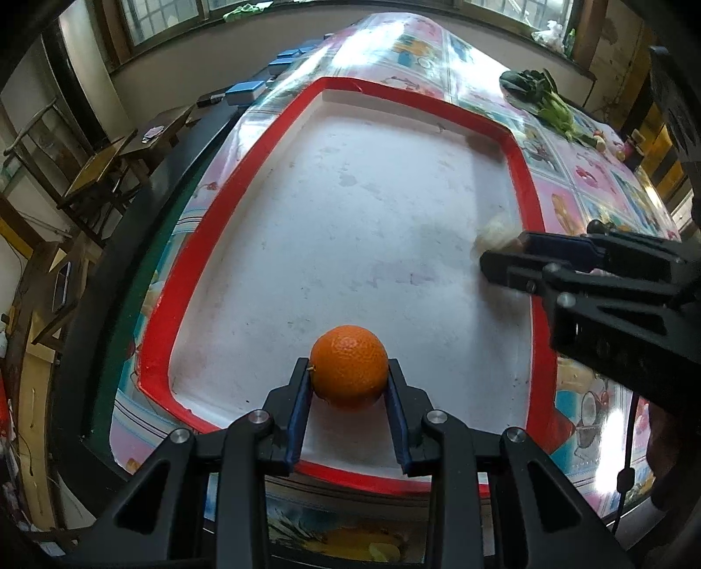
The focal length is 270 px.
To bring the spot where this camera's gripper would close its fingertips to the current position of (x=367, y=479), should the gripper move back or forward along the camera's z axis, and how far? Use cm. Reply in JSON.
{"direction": "back", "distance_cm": 3.4}

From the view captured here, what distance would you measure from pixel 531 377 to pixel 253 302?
170 millimetres

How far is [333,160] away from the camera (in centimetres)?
19.3

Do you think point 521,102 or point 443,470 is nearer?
point 443,470

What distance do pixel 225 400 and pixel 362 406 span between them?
7.6 centimetres

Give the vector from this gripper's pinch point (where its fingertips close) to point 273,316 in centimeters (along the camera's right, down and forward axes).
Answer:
(-4.1, -2.3, 1.4)

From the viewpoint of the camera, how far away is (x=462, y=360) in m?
0.14

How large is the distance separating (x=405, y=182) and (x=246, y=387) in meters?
0.17

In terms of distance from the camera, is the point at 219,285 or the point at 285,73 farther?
the point at 285,73

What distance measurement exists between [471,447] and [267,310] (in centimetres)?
12.1

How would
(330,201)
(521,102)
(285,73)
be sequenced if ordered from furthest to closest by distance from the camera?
(521,102) > (285,73) > (330,201)

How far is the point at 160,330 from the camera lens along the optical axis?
0.12 m

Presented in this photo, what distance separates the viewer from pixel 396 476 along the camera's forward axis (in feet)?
0.36

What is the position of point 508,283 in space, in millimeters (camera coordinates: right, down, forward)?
(79, -6, 116)

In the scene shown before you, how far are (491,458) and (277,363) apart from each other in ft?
0.36

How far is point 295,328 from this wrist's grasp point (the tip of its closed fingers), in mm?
34

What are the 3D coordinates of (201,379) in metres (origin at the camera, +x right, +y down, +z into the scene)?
(-0.081, 0.046, 0.129)

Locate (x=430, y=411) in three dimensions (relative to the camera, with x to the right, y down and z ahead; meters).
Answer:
(0.027, 0.037, 0.078)

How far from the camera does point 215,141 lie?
0.745 ft

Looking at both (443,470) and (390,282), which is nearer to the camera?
(443,470)

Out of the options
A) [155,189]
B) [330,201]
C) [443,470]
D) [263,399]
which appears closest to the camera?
[443,470]

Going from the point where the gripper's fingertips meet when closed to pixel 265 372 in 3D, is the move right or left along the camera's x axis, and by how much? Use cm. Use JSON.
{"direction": "left", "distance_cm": 4.3}

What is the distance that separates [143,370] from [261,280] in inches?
3.41

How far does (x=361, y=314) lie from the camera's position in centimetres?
14.6

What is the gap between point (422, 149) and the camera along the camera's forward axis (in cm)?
20.6

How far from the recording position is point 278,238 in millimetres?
164

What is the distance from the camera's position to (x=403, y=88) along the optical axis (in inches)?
9.92
